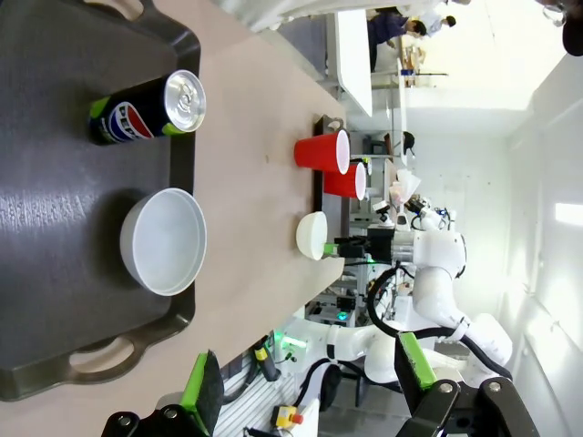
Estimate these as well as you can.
The dark can or the red cup at x=322, y=152: which one is farther away from the camera? the red cup
Give me the width of the red cup at x=322, y=152, please. Round it. ~8 centimeters
What would a ruler say the red cup at x=322, y=152 is, lengthwise? Round it. ~12 centimeters
